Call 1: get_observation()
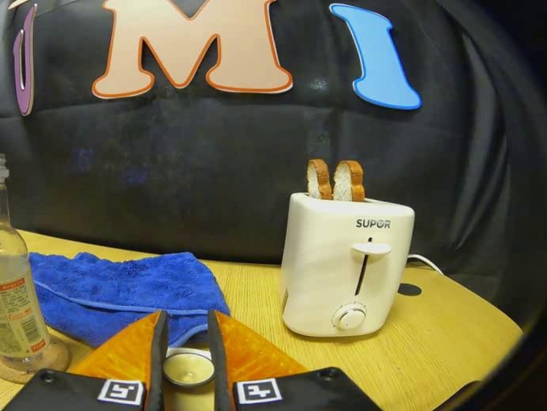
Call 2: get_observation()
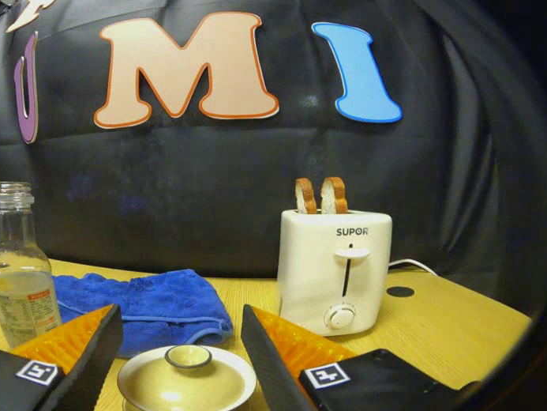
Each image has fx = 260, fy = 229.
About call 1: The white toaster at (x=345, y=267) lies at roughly 237 millimeters from the camera.
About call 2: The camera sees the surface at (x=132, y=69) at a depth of 402 millimeters.
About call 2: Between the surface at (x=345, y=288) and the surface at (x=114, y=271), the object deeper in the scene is the surface at (x=114, y=271).
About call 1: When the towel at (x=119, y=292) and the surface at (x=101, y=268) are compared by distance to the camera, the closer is the towel at (x=119, y=292).
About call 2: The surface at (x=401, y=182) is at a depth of 502 millimeters.
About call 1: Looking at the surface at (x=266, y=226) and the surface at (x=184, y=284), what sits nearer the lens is the surface at (x=184, y=284).
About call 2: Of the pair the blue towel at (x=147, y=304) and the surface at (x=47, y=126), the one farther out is the surface at (x=47, y=126).
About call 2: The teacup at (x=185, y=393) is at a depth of 104 millimeters.
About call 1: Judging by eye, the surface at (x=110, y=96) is 365 millimeters from the camera.
